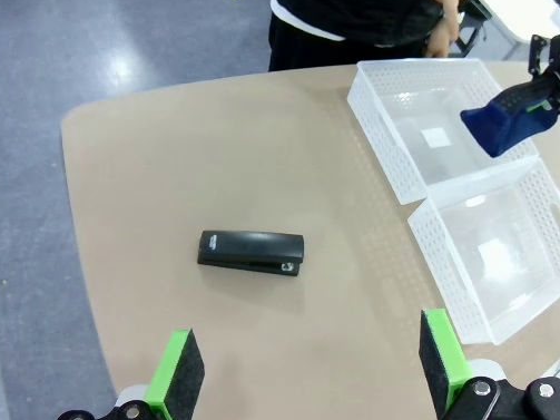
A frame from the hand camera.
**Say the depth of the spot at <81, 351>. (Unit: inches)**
Roughly 45.1 in

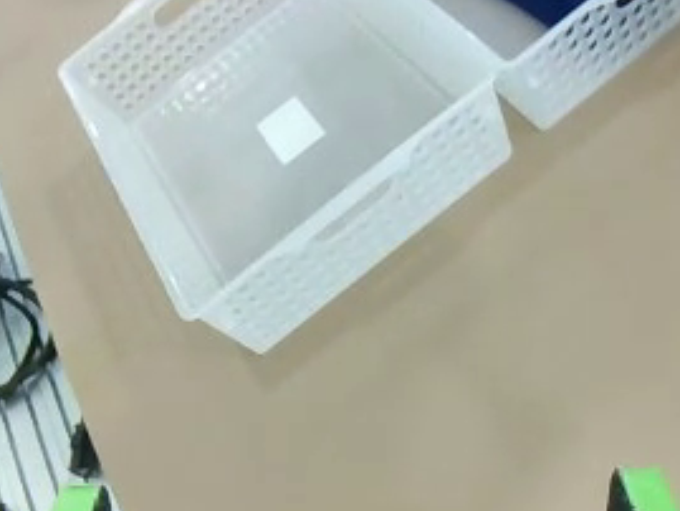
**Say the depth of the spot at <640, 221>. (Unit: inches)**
Roughly 18.6 in

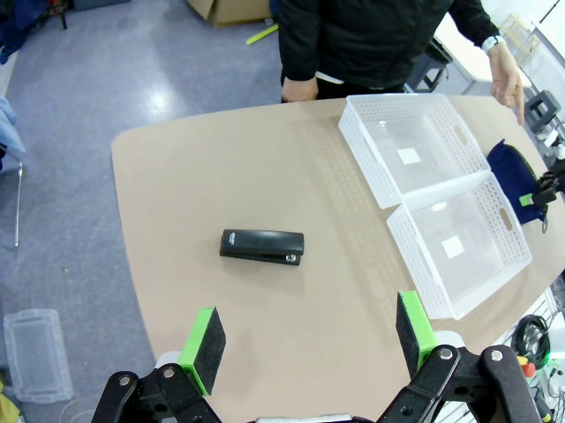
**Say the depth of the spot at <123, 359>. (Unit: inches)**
Roughly 42.8 in

